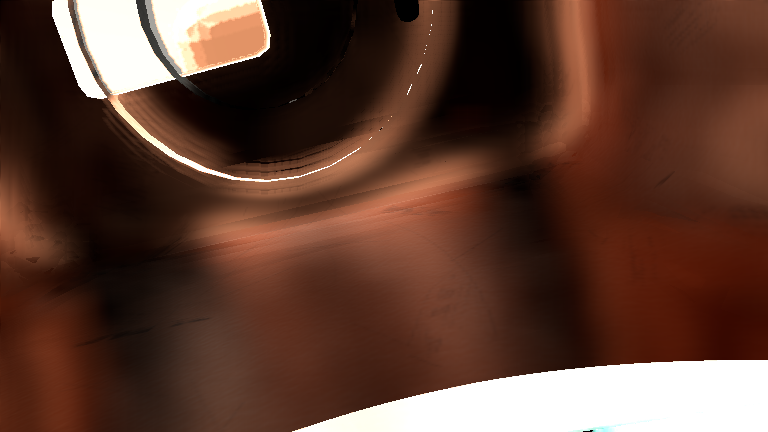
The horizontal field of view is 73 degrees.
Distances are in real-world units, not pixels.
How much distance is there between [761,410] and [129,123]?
79 mm

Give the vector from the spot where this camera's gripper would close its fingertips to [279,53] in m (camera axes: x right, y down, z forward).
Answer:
(-0.011, 0.004, -0.098)

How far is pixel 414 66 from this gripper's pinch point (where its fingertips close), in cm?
9.9

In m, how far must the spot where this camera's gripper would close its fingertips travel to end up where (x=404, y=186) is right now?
0.101

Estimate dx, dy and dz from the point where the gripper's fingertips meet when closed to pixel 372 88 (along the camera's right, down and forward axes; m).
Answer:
(0.000, 0.008, -0.098)

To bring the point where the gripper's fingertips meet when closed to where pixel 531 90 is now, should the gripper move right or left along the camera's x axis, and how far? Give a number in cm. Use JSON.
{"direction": "right", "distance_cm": 1.7}

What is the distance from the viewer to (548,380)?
6.5 cm

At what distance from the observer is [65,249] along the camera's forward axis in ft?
0.207

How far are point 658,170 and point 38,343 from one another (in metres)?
0.047

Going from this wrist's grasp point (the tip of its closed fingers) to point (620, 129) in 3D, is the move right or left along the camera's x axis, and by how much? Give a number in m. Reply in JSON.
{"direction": "right", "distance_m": 0.021}

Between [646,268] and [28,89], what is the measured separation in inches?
2.69

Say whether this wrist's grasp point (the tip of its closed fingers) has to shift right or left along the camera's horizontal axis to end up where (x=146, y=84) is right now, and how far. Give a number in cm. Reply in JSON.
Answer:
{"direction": "left", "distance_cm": 2.7}

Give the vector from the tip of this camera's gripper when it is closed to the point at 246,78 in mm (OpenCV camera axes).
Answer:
(-15, 7, -97)

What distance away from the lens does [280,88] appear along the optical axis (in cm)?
6.1

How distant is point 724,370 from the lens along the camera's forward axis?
6.1 centimetres

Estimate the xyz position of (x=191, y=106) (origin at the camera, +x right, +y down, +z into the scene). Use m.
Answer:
(-0.023, -0.013, 0.062)

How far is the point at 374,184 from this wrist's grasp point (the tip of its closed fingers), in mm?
100
